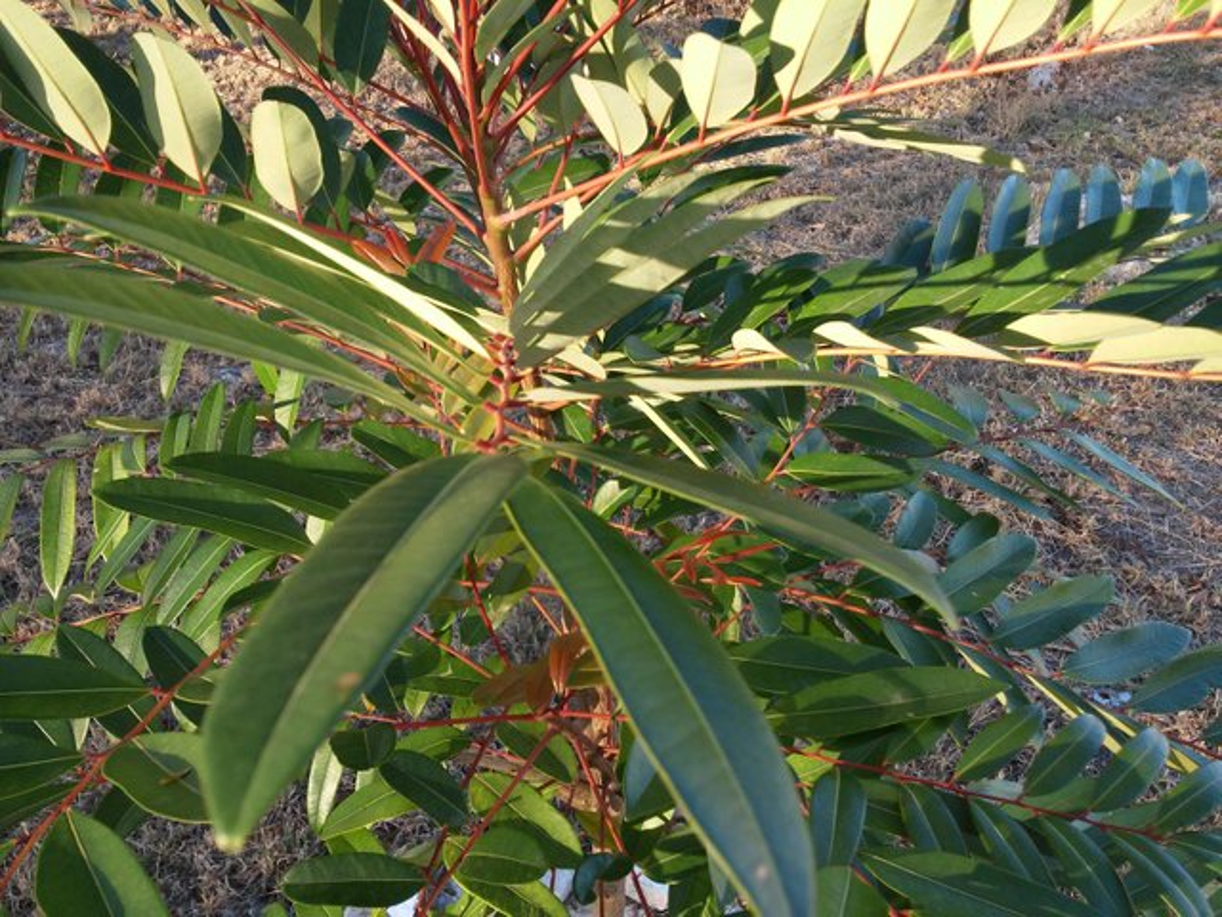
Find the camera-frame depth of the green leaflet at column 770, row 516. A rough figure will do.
45 centimetres
